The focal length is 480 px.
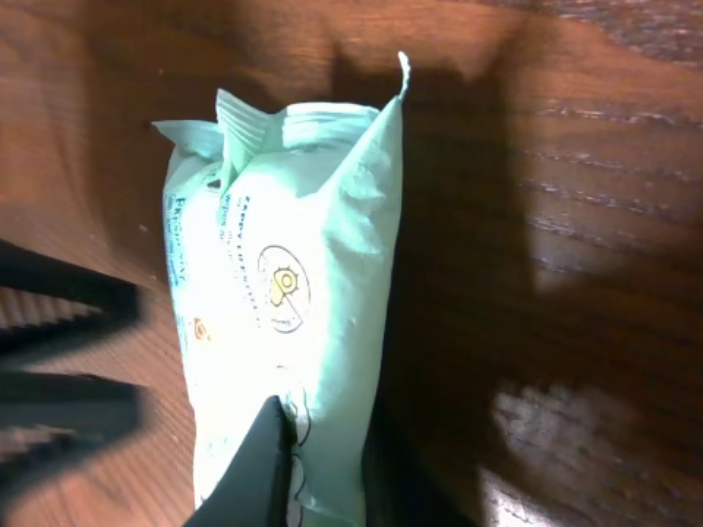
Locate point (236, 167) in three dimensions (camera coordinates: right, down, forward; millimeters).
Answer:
(-24, -20, 97)

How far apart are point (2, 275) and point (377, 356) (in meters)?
0.107

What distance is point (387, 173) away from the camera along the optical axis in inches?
3.11

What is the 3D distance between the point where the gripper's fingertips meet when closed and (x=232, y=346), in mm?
25

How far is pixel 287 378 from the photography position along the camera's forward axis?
0.086 m

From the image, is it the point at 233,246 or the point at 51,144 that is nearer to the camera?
the point at 233,246

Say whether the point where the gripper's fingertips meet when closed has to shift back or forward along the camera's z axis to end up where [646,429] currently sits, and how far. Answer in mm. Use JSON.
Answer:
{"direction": "back", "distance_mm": 21}

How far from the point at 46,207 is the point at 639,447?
0.792 feet

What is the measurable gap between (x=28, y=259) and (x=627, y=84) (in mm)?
142

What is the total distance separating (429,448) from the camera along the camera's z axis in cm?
9.8

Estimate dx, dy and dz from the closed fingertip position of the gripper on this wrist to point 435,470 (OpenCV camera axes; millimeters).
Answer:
(25, 7, 3)

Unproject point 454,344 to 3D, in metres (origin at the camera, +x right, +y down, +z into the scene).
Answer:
(0.019, 0.015, 0.091)

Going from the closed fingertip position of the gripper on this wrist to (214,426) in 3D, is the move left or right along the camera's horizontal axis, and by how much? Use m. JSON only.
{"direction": "left", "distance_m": 0.025}

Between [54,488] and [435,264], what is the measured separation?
28.7cm

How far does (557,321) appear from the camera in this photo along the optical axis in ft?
0.260

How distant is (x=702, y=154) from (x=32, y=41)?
0.247 m

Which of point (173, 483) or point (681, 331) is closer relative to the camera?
point (681, 331)

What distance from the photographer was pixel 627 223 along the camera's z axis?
0.071 m

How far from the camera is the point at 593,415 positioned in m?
0.078

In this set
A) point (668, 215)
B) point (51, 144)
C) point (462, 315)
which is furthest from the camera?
point (51, 144)

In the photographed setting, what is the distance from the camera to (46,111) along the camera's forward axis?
0.657 feet

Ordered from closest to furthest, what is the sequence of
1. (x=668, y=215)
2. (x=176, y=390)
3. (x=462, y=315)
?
(x=668, y=215) → (x=462, y=315) → (x=176, y=390)

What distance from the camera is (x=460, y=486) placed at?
9.4 centimetres

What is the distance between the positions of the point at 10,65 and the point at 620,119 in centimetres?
26.8

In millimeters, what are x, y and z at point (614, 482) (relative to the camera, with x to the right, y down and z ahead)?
(41, 34, 77)

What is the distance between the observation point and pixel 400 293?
97 mm

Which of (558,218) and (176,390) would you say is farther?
(176,390)
